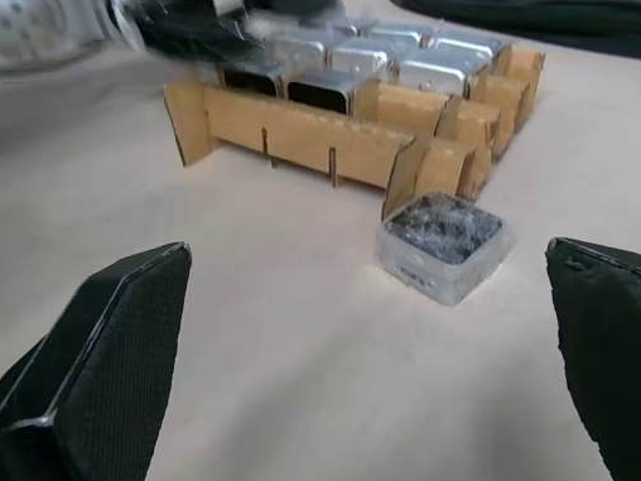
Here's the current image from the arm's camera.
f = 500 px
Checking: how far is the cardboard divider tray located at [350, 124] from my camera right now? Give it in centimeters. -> 25.4cm.
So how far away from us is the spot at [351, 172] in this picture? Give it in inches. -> 10.5in.
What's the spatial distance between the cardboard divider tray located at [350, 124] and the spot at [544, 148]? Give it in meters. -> 0.131m.
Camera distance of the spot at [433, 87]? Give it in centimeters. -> 28.3cm.
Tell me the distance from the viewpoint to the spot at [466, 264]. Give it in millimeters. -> 199mm.
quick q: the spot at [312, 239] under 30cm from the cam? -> Yes.
